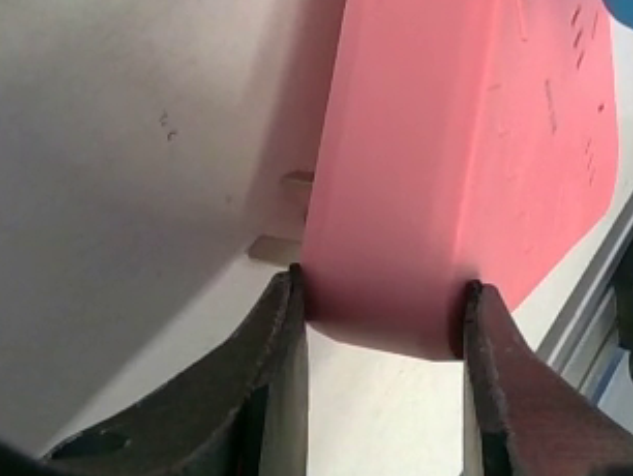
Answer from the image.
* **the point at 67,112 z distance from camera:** 5.2 inches
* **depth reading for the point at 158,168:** 5.8 inches
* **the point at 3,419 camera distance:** 5.4 inches
